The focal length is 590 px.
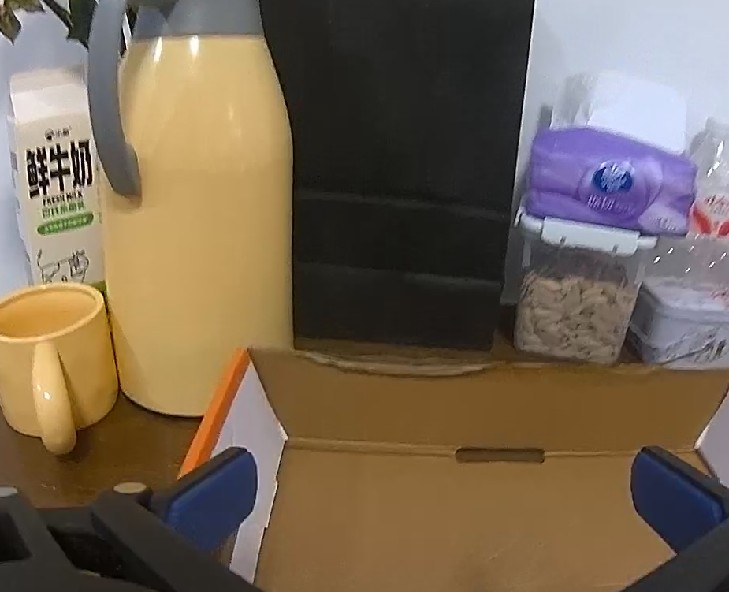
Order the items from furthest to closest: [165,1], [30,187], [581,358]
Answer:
[581,358]
[30,187]
[165,1]

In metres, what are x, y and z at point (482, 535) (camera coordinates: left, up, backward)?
(-0.063, -0.133, -0.302)

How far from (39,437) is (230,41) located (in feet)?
0.958

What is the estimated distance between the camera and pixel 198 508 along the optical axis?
0.112m

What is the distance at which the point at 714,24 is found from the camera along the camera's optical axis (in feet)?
1.580

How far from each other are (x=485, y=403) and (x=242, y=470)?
0.245 m

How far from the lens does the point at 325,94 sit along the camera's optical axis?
0.460 metres

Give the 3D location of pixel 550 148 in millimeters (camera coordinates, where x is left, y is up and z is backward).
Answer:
(-146, 118, -442)

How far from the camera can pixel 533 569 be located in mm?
278

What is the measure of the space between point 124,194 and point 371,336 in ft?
0.856

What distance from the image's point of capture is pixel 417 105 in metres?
0.450

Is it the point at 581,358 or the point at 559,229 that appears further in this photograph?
the point at 581,358

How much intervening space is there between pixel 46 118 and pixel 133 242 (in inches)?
6.59

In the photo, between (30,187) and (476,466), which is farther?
(30,187)

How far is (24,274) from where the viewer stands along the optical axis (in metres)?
0.664

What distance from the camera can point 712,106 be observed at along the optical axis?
20.25 inches

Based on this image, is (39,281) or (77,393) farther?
(39,281)

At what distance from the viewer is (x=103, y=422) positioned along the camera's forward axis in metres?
0.383

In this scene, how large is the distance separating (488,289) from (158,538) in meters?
0.435

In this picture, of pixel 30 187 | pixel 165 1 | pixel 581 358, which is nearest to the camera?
pixel 165 1

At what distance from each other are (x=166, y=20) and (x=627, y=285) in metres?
0.402

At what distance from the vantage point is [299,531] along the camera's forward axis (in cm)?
30.3

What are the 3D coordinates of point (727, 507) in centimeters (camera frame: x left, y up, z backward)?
(-6.4, -3.9, -8.7)
